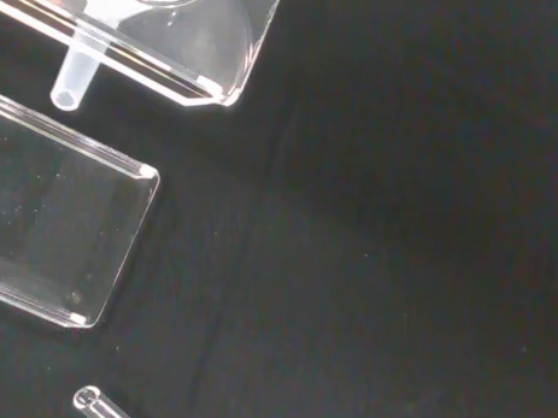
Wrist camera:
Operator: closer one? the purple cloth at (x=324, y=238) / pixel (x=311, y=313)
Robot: I can't spot any purple cloth.
